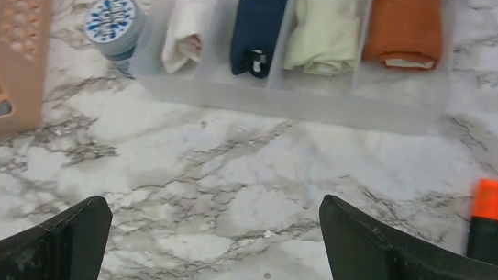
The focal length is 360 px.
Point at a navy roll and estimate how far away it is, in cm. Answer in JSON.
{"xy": [259, 22], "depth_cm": 34.1}
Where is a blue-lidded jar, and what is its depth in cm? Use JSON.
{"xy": [114, 22], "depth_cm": 36.8}
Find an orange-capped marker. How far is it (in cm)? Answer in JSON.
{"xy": [490, 219], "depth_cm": 28.2}
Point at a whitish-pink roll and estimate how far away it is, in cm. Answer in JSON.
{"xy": [189, 19], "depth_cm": 36.3}
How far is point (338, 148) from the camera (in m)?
0.343
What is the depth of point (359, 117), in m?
0.318
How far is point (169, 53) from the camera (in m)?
0.375
